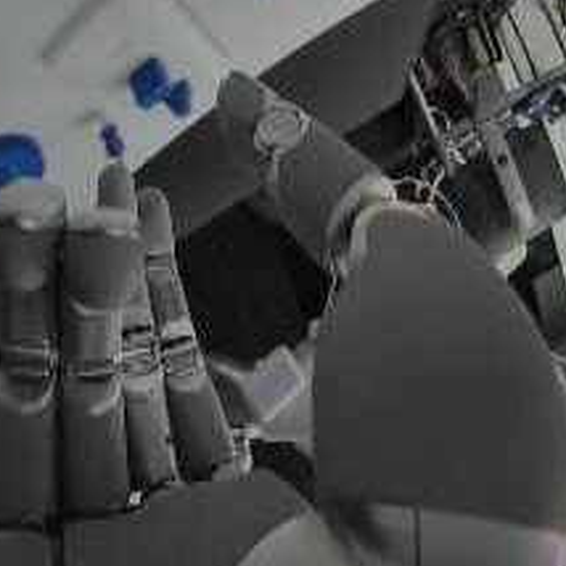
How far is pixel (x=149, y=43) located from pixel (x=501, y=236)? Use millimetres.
Measured point to point, pixel (x=149, y=43) and pixel (x=501, y=236) are 1408 mm apart.
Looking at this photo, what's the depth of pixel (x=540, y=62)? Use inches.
Along the camera's viewing axis, pixel (x=540, y=62) is 91.6 in out.
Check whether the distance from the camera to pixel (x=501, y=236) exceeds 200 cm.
No.
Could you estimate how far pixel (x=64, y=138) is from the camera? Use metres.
From the viewpoint of this photo, pixel (x=64, y=138) is 0.204 m away.
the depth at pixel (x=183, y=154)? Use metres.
Pixel (x=183, y=154) has a depth from the camera of 0.363 m.
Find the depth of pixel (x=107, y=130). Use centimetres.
From where the picture was taken, pixel (x=107, y=130) is about 20.0 cm away.
